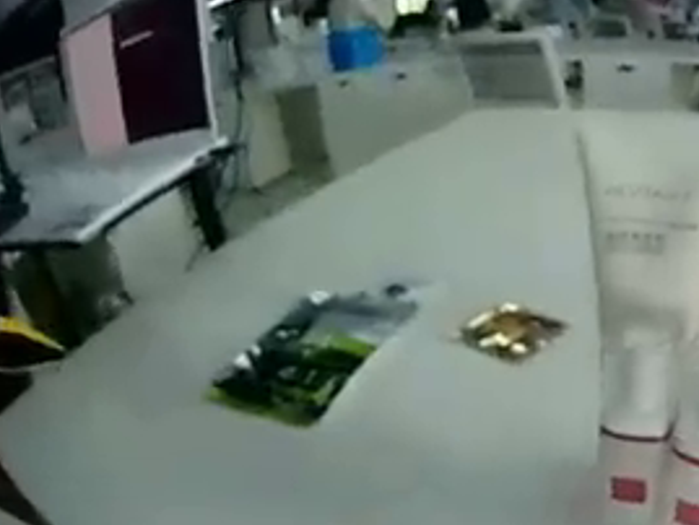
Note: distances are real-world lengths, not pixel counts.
the point at (580,19) → the point at (637,385) length = 471.4 cm.
the point at (133,388) to the point at (162,24) straight line = 48.2 cm.
the point at (133,388) or the point at (539,505) nearer camera = The point at (539,505).
closest to lens, the point at (637,385) or the point at (162,24) = The point at (637,385).
